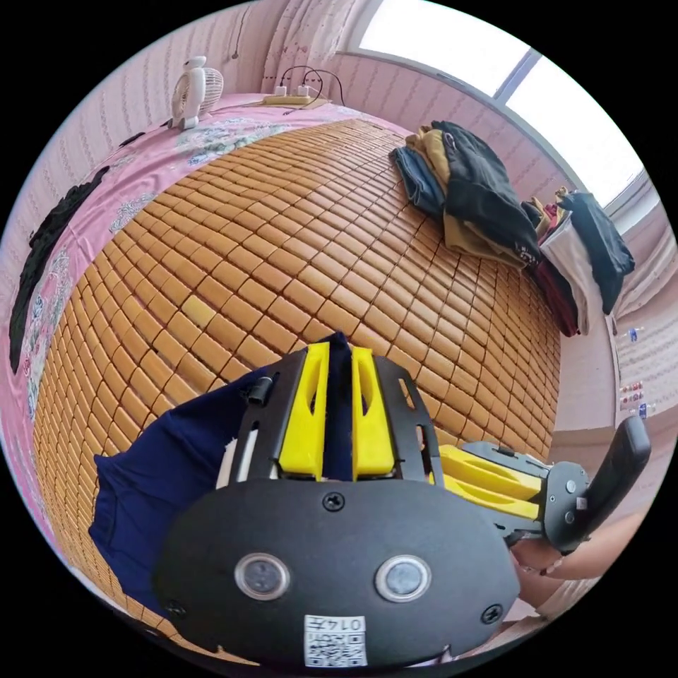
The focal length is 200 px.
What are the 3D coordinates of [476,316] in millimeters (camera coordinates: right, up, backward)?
(228, 49, -287)

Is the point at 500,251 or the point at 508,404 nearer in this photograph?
the point at 508,404

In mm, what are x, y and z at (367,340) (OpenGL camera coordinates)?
(32, 5, -234)

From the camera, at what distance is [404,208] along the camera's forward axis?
331 millimetres

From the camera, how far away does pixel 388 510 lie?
4.3 cm

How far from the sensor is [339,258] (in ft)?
0.848

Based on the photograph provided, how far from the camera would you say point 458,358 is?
25.6cm

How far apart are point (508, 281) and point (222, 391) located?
0.573 m

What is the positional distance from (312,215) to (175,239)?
0.220m

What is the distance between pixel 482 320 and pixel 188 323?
0.433 metres

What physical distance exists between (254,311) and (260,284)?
0.036 m

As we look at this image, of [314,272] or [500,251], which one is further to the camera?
[500,251]

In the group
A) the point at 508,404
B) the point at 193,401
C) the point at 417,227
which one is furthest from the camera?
the point at 417,227

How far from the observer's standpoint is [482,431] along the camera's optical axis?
0.233 m

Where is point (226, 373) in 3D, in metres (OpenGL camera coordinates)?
(-0.122, -0.030, -0.190)

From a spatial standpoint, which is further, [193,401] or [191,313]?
[191,313]

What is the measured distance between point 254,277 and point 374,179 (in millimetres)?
358

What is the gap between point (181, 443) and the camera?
148mm

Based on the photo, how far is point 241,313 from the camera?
0.210 meters

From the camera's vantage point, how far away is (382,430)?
0.239 ft

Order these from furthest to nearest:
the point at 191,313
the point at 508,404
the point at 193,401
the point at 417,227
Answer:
the point at 417,227, the point at 508,404, the point at 191,313, the point at 193,401

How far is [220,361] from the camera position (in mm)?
192

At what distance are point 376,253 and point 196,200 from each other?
0.333 meters
